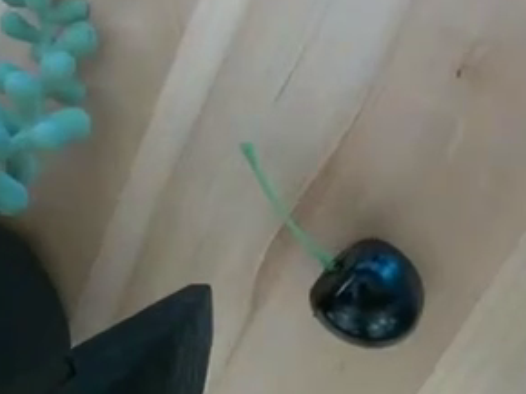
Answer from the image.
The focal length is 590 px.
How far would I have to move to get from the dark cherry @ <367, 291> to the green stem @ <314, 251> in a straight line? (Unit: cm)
2.1 centimeters
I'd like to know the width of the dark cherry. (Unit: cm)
2.3 centimeters
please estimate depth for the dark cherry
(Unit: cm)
12.7 centimeters
